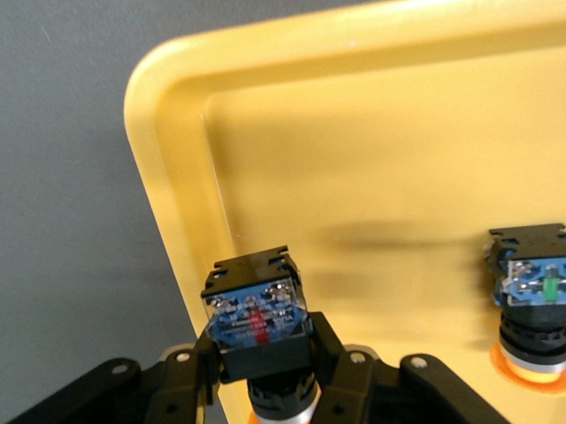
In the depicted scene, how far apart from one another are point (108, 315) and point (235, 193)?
158 millimetres

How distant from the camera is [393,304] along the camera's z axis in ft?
0.657

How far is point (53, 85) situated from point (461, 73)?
8.07 inches

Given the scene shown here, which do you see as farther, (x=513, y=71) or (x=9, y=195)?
(x=9, y=195)

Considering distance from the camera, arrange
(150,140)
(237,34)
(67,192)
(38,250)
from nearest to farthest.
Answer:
(237,34) < (150,140) < (67,192) < (38,250)

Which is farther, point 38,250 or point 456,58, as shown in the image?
point 38,250

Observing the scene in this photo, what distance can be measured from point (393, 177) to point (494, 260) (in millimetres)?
62

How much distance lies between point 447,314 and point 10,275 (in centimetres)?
31.5

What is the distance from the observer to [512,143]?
15.0 cm

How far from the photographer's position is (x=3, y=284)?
27.0 centimetres

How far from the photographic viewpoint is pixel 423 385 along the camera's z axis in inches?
3.85

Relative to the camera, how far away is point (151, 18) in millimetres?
159

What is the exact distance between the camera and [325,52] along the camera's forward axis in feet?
0.408

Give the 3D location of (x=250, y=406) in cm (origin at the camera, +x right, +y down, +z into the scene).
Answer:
(-2.4, 13.5, 23.6)

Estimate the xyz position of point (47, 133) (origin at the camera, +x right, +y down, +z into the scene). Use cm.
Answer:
(-14.0, -4.7, 20.0)

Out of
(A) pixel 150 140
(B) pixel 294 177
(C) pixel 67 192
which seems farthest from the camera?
(C) pixel 67 192

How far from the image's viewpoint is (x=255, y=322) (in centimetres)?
12.5

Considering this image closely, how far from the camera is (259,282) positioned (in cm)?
12.4

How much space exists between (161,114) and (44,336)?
0.842ft

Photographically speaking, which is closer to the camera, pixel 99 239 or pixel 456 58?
pixel 456 58

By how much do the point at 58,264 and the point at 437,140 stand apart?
0.859 feet

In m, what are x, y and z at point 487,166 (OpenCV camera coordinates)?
(0.093, -0.022, 0.156)

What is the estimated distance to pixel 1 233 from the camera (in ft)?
0.806
